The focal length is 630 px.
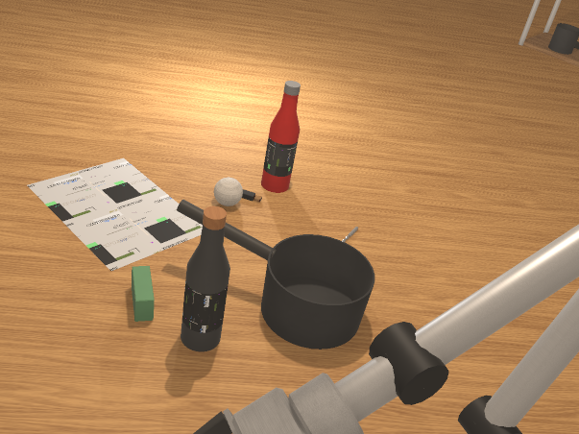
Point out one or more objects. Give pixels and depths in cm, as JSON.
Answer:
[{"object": "bottle", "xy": [282, 142], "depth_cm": 124.8}, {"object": "pot", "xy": [310, 279], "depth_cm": 109.9}, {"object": "block", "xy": [142, 293], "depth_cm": 94.7}]

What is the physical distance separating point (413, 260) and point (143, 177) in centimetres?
56.2

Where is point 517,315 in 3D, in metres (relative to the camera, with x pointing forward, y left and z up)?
(0.584, -0.210, -0.091)

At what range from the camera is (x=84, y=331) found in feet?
3.036

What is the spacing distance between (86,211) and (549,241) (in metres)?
0.940

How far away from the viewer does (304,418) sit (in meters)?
0.549

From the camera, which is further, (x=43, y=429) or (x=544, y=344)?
(x=43, y=429)

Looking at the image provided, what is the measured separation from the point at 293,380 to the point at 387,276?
31.9 centimetres

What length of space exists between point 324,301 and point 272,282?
0.141 meters

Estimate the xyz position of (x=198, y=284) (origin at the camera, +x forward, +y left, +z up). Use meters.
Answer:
(0.858, 0.124, -0.092)

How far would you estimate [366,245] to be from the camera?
1.216 metres

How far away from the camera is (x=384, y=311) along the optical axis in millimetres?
1069

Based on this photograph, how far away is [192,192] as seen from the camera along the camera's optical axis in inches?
49.86

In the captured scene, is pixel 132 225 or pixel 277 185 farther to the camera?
pixel 277 185

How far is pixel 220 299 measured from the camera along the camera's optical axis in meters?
0.883

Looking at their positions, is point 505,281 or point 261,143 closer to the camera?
point 505,281

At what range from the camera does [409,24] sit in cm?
245.2

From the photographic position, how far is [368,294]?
3.128 ft
